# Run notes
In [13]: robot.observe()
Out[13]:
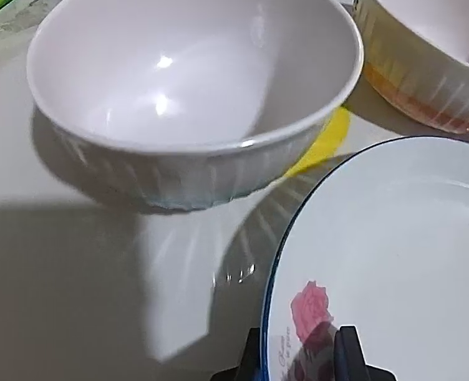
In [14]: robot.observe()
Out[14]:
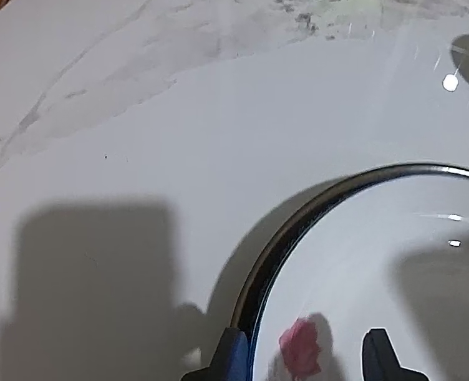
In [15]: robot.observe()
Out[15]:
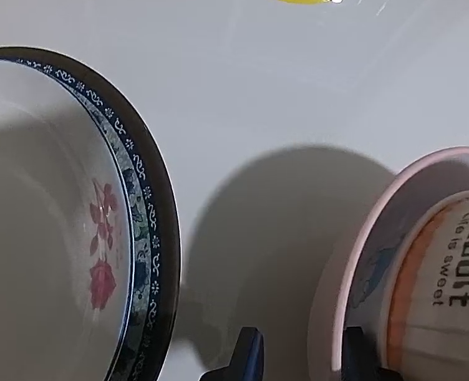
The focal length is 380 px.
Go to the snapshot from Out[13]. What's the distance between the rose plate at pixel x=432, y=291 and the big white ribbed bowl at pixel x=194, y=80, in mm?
141 millimetres

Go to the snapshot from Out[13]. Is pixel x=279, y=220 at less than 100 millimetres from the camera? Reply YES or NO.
NO

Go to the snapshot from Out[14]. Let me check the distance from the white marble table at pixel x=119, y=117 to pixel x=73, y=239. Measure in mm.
87 millimetres

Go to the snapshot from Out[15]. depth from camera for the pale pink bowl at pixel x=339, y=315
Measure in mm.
97 millimetres

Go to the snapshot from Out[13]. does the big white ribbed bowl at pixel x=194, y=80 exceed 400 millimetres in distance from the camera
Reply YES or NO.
NO

